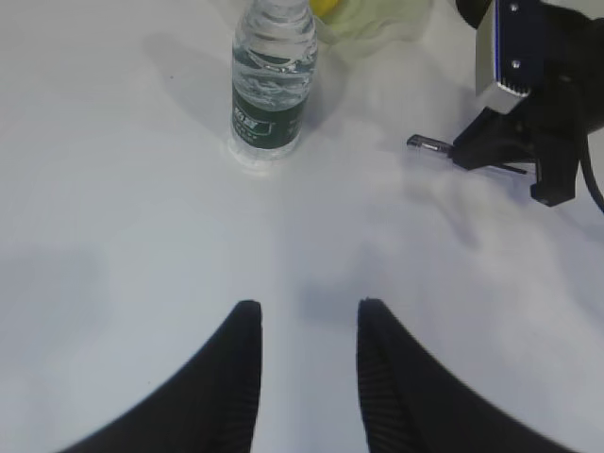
The gap from the gripper tips to the bottle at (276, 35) is around 21.1cm.
